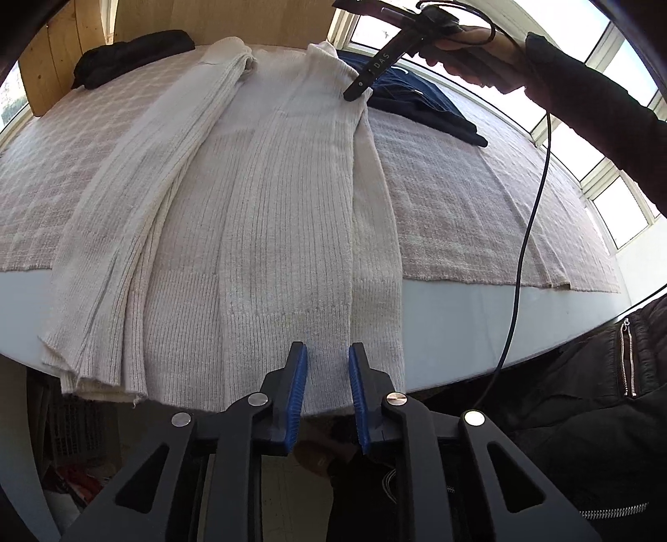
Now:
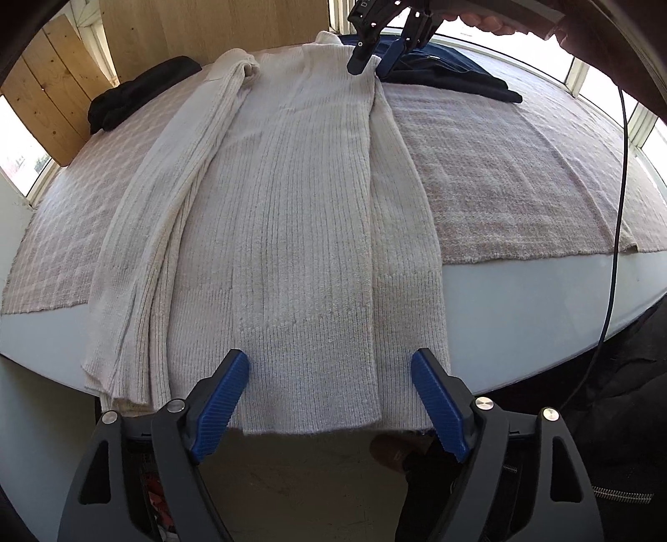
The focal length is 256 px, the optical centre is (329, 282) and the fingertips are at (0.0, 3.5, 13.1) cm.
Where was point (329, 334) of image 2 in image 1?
[315, 326]
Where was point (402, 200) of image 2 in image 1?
[375, 218]
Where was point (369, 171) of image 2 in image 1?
[352, 188]
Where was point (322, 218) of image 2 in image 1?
[309, 222]
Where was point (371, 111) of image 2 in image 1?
[355, 133]
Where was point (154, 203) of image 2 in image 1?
[143, 174]
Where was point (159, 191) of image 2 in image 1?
[150, 164]
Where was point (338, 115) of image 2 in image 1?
[327, 130]
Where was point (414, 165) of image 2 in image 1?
[387, 190]
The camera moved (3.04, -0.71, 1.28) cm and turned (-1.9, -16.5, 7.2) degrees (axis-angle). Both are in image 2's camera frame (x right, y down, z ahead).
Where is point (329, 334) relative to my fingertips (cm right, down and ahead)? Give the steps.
Same point in image 1: (315, 326)
Lens distortion: small
Corrected for the turn = (315, 326) rotated by (1.9, 16.5, -7.2) degrees = (395, 315)
Disparity in x = 395 - 329 = 66 px
Pixels from centre = 395 - 329 = 66 px
Depth = (focal length * move right - pixels from centre * move ahead) / disparity = (256 * 3.04 - 66 * 1.28) / 66 = (778.24 - 84.48) / 66 = 693.76 / 66 = 10.5 cm
Right of the camera = (x - centre x) * depth / focal length = (329 - 329) * 10.5 / 256 = 0.0 cm
Down from the camera = (y - centre y) * depth / focal length = (334 - 282) * 10.5 / 256 = 2.1 cm
Offset = (right, down, depth) - fingertips = (0.0, 2.1, 10.5) - (0.0, 3.5, 13.1) = (0.0, -1.4, -2.6) cm
Would the fingertips close on that exact spot? no
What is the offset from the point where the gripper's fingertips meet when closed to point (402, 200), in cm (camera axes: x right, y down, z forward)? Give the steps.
Same point in image 1: (375, 218)
Lens distortion: too large to triangulate
Depth by eye: about 14.8 cm
Right of the camera: about 4.5 cm
Down from the camera: about -5.1 cm
Offset = (right, down, depth) - fingertips = (4.5, -5.1, 14.8) - (0.0, 3.5, 13.1) = (4.5, -8.6, 1.7) cm
Would the fingertips close on that exact spot? no
